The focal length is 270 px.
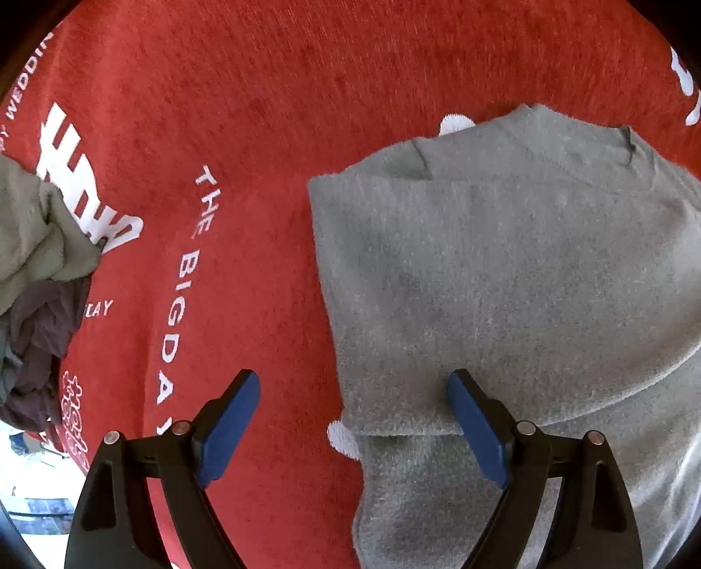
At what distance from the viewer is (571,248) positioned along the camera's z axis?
111 mm

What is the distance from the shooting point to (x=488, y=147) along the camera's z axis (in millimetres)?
158

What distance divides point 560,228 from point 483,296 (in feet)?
0.221

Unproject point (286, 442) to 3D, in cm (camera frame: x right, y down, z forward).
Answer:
(-4.0, 8.8, 14.5)

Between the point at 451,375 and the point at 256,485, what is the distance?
0.475 feet

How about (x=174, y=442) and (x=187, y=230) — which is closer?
(x=174, y=442)

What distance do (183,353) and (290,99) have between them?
23.2 cm

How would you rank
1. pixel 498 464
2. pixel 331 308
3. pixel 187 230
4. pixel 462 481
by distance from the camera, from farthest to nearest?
pixel 187 230 → pixel 331 308 → pixel 462 481 → pixel 498 464

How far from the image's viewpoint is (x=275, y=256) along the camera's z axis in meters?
0.200

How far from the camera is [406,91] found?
0.510 ft

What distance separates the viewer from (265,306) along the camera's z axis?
18.6 cm

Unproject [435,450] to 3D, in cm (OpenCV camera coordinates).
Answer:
(3.7, 6.9, 10.4)

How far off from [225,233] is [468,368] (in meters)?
0.236

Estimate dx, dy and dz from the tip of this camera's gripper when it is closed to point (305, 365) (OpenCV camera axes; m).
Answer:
(-0.029, 0.006, 0.029)

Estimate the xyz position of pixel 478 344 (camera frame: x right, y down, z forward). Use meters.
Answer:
(0.057, 0.021, 0.113)

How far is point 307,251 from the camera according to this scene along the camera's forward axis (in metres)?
0.191

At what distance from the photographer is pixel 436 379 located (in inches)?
4.43

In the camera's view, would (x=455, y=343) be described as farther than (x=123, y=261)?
No

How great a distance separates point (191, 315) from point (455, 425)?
0.736 ft

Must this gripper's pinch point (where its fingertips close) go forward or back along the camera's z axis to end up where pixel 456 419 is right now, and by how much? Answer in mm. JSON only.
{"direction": "back", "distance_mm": 28}

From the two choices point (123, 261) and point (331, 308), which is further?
point (123, 261)

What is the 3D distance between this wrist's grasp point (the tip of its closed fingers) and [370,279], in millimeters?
48

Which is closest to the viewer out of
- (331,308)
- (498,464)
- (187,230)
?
(498,464)

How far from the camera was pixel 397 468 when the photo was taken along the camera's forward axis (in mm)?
105

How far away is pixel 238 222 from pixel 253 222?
0.82 inches

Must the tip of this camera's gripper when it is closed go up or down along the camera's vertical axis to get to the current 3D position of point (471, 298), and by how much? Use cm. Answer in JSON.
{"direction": "up", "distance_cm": 3.5}

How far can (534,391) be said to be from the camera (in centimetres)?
9.5
